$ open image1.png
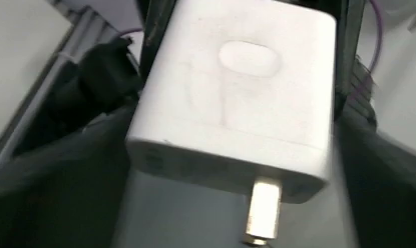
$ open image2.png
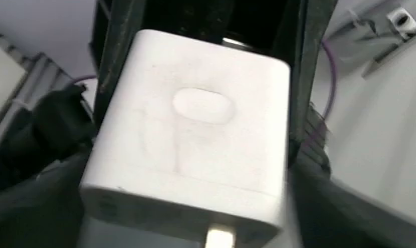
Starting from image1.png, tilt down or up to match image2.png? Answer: up
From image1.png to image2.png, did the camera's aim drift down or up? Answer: up
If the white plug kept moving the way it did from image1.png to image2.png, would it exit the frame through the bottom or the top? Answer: the bottom
